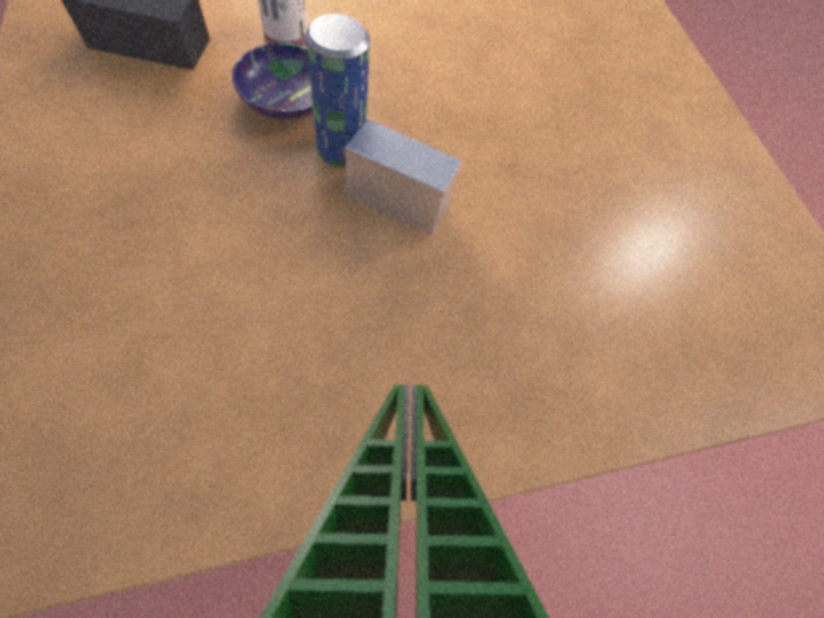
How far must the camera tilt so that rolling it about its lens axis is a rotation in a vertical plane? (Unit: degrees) 64
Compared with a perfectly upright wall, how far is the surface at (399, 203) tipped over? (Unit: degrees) 0
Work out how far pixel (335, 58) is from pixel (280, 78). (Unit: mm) 189
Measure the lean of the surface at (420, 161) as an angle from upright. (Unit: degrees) 90
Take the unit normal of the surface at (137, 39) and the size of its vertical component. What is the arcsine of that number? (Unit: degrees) 0
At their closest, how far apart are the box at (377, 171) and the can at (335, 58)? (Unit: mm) 8
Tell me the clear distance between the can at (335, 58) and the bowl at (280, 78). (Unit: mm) 20
